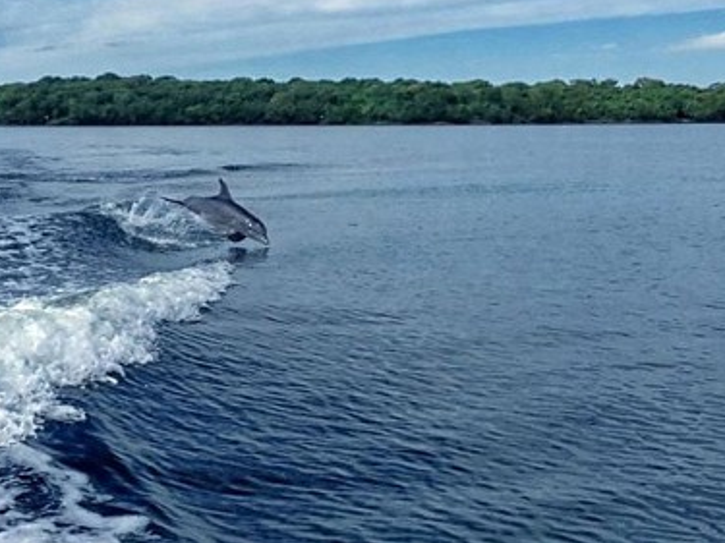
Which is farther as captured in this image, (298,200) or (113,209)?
(298,200)

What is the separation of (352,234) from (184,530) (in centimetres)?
2011

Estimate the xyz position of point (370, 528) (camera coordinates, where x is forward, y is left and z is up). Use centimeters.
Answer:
(884, -6, -218)

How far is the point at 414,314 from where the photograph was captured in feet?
58.6

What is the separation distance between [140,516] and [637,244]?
2085cm

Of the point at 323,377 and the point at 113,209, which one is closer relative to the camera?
the point at 323,377

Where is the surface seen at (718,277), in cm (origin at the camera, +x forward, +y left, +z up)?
(2265, -739, -12)

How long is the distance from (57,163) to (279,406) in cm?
4356

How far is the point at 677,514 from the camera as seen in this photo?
374 inches

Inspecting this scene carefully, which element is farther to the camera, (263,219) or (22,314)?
(263,219)

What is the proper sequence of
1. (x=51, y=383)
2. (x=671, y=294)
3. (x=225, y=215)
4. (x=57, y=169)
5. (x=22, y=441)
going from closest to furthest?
(x=22, y=441) → (x=51, y=383) → (x=671, y=294) → (x=225, y=215) → (x=57, y=169)

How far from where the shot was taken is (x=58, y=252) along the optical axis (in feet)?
75.6

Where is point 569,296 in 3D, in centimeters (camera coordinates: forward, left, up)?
(1994, -384, -47)

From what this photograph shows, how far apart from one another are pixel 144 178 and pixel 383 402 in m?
32.3

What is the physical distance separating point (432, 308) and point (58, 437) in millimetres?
8869

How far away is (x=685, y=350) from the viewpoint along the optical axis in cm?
1574

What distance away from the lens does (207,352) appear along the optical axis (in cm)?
1513

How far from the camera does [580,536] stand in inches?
350

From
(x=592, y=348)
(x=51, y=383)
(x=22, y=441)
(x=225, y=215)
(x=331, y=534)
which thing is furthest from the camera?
(x=225, y=215)

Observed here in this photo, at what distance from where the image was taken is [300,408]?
40.4 feet

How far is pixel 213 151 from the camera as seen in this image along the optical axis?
69311 millimetres

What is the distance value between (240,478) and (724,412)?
5994 mm

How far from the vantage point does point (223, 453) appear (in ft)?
35.5
